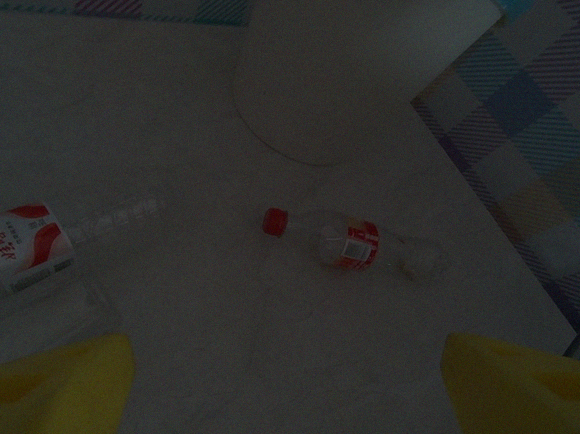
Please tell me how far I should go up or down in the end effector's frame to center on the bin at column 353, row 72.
up by 4.7 cm

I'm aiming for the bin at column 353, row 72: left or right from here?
right

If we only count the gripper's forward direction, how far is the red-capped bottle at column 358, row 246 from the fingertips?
27.3 cm

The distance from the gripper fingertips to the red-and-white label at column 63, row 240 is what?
24.2 cm

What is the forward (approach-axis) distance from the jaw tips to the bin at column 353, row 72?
32.7 cm

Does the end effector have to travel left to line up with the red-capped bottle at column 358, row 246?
nope

